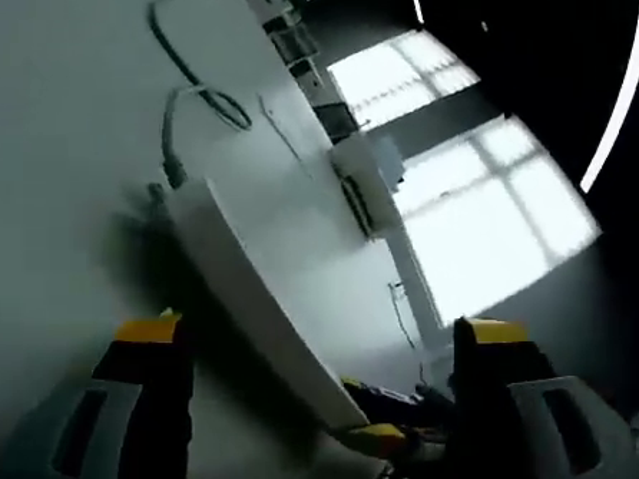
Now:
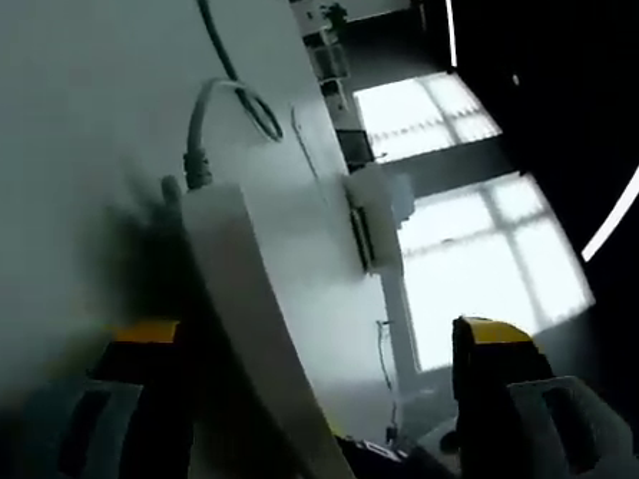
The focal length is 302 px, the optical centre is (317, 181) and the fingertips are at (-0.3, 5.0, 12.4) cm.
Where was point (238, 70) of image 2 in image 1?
[199, 74]
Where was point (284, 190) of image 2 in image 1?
[267, 174]
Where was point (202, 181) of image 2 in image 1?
[181, 181]
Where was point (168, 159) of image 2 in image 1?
[149, 166]
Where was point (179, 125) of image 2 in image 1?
[154, 135]
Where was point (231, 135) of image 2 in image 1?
[203, 134]
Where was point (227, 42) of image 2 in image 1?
[183, 52]
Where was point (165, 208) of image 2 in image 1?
[156, 209]
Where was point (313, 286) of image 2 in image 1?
[313, 262]
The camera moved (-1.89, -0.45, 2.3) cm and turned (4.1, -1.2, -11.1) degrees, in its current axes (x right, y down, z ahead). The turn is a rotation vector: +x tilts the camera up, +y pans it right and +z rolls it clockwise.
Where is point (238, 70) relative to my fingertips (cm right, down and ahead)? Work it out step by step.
In image 1: (199, 74)
Lens distortion: too large to triangulate
Depth ~ 28.5 cm
Right of the camera ~ -8.1 cm
Down from the camera ~ -11.2 cm
From the fingertips = (right, down, depth) - fingertips = (-8.1, -11.2, 28.5) - (-0.3, 5.0, 12.4) = (-7.8, -16.2, 16.1) cm
Is that point where the fingertips would close? no
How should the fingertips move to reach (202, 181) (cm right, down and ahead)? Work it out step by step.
In image 1: (181, 181)
Lens distortion: too large to triangulate
Depth ~ 13.0 cm
Right of the camera ~ -5.2 cm
Down from the camera ~ 0.0 cm
From the fingertips = (right, down, depth) - fingertips = (-5.2, 0.0, 13.0) - (-0.3, 5.0, 12.4) = (-4.9, -5.0, 0.6) cm
Is that point where the fingertips would close? no
